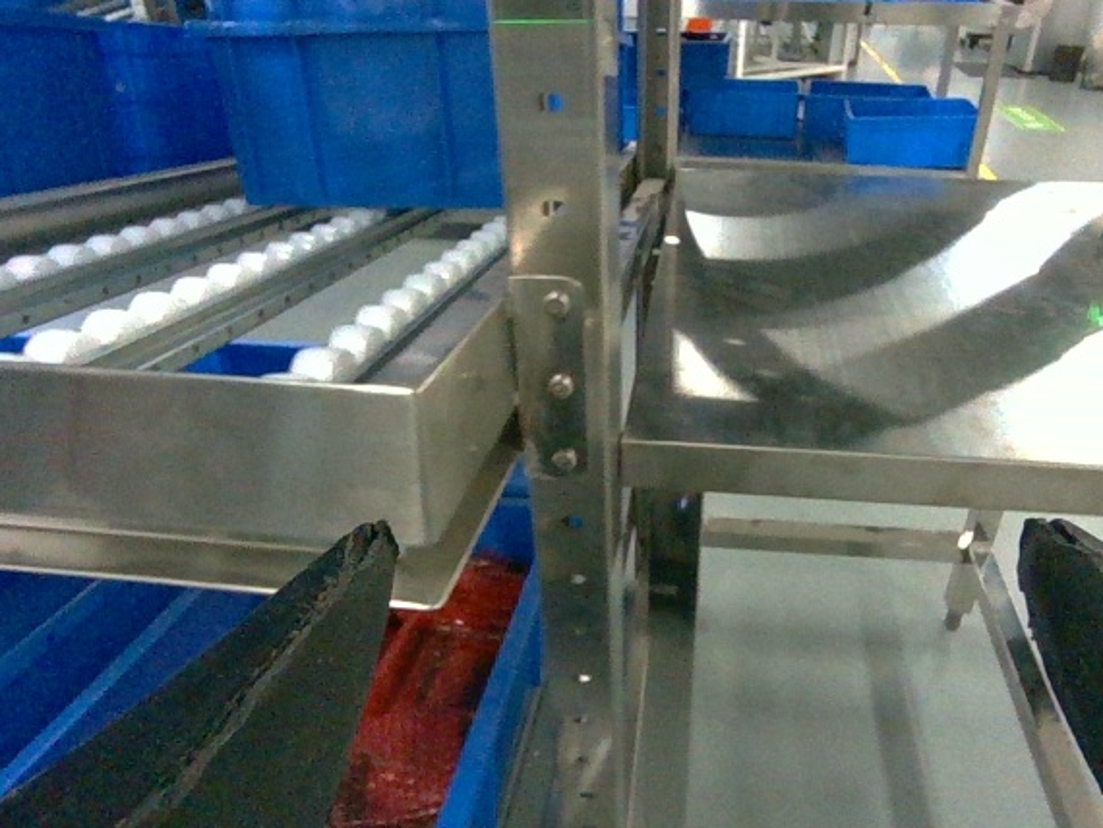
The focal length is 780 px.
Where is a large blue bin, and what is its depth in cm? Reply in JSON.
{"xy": [345, 117], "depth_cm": 72.8}
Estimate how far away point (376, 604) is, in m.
0.093
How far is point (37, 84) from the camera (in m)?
0.704
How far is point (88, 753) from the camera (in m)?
0.063
